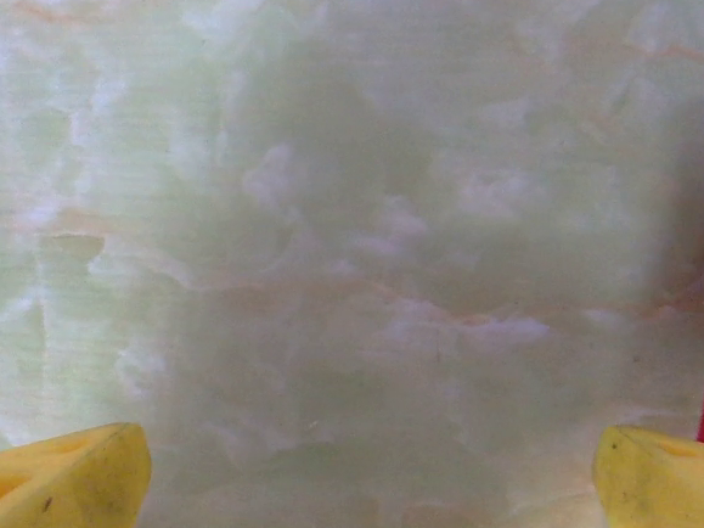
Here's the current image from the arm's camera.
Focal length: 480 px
* **camera depth of the spot at pixel (530, 194):** 10.6 cm
* **the spot at pixel (93, 459) distance from viewpoint:** 7.7 cm
* **the spot at pixel (35, 448) depth:** 7.9 cm
* **the spot at pixel (23, 181) distance from viewpoint:** 11.3 cm
* **the spot at pixel (159, 248) depth from viewpoint:** 11.1 cm
* **distance the spot at pixel (530, 194) to the spot at pixel (93, 459):** 9.9 cm
* **depth of the spot at pixel (360, 190):** 10.9 cm
